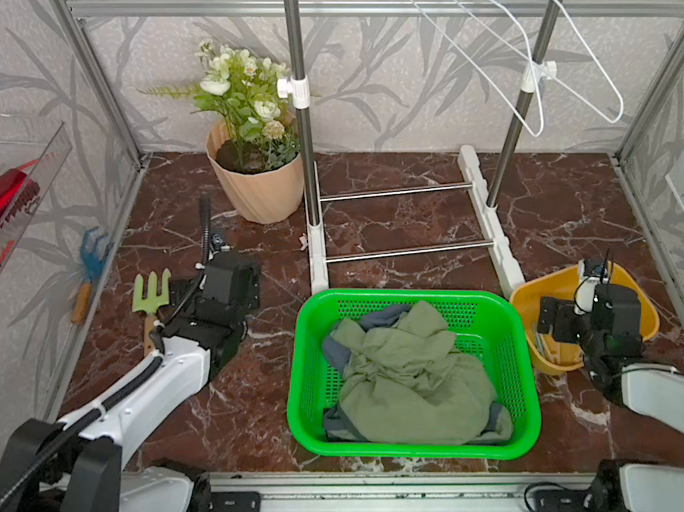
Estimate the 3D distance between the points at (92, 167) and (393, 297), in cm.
70.5
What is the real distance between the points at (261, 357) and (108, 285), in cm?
35.3
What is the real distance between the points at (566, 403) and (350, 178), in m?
0.627
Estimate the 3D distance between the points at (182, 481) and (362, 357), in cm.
31.4
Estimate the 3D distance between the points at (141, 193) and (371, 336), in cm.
66.5
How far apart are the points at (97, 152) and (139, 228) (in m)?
0.197
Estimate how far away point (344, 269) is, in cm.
103.4
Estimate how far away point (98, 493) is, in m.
0.413
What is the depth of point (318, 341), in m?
0.898
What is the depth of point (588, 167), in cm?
121.1
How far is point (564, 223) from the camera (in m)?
1.107
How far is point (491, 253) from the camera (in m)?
1.038
